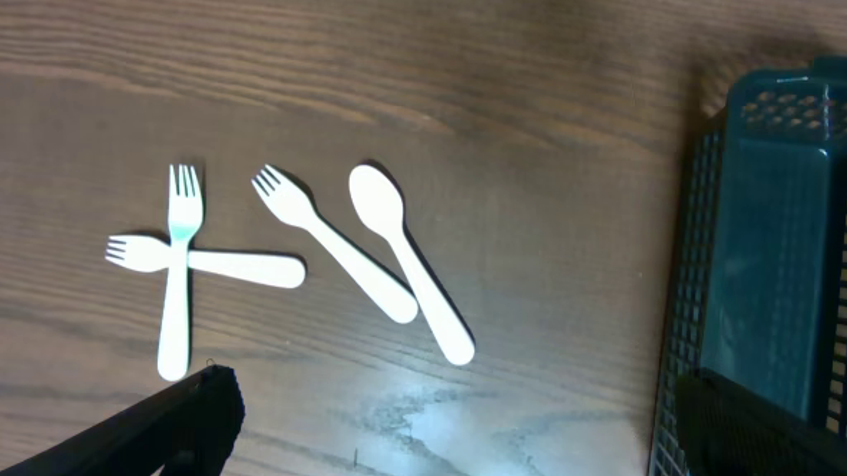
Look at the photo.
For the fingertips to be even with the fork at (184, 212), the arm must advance 250 millimetres.
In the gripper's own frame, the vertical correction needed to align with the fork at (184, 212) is 73 millimetres down.
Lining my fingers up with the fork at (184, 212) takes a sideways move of 203 millimetres left.
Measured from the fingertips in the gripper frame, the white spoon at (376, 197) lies 55 millimetres left, 59 millimetres down and 248 millimetres forward.
